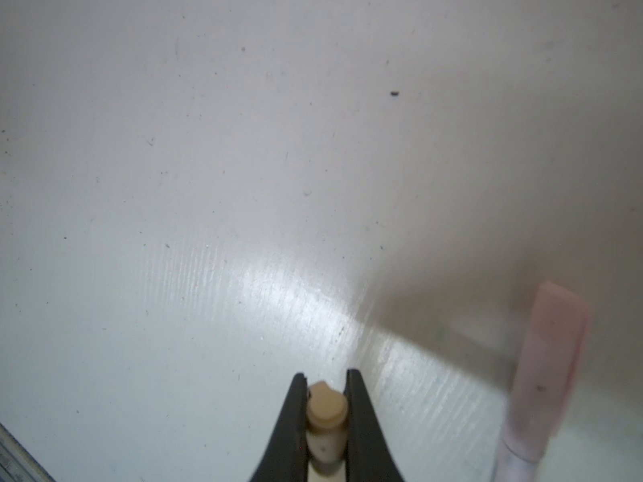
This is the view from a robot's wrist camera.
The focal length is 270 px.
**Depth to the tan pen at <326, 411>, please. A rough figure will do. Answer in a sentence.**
The z-distance from the camera to the tan pen at <326, 411> is 8 cm.

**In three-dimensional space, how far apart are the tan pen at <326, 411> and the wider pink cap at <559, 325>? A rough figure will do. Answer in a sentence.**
A string stretched from the tan pen at <326, 411> to the wider pink cap at <559, 325> would measure 8 cm.

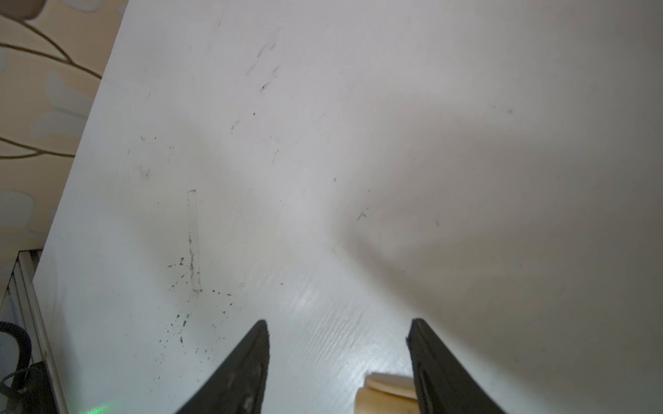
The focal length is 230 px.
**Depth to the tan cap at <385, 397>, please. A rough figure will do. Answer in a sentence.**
The z-distance from the camera to the tan cap at <385, 397> is 12 cm.

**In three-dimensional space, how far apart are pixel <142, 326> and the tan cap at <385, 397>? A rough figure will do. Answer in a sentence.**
A string stretched from pixel <142, 326> to the tan cap at <385, 397> would measure 25 cm.

